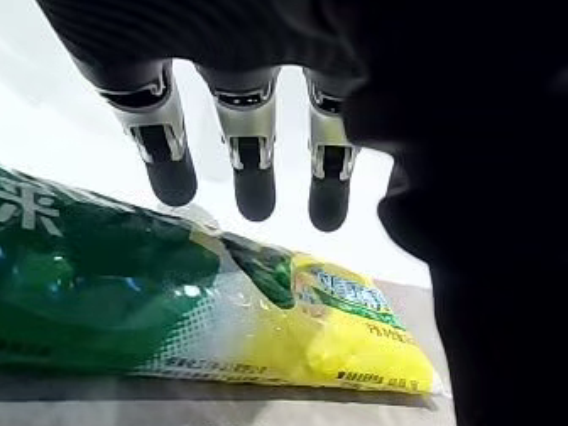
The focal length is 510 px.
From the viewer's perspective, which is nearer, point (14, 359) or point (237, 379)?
point (14, 359)

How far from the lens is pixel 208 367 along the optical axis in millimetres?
115

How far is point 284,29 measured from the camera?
0.257 ft

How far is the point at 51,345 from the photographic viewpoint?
0.09 metres

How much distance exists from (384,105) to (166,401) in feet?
0.26

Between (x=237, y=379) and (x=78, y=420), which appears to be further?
(x=237, y=379)

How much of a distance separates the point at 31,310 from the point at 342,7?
0.07 m

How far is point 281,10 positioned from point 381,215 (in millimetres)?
31

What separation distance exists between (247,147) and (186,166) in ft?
0.07

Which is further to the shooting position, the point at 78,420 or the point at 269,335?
the point at 269,335

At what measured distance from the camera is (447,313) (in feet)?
0.19

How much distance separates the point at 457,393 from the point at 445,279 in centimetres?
1.6

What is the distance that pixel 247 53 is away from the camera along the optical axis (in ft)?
0.28

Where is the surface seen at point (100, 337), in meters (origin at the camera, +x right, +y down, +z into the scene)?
(-0.034, 0.024, 0.096)

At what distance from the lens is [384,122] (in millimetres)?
61

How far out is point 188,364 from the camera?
112mm

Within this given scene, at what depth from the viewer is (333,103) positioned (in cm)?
12.5

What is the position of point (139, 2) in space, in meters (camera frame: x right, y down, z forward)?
(-0.020, -0.029, 0.075)

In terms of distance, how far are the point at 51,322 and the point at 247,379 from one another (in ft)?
0.17

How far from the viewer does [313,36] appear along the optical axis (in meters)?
0.08

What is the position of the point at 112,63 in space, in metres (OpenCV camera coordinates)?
(-0.029, -0.025, 0.091)
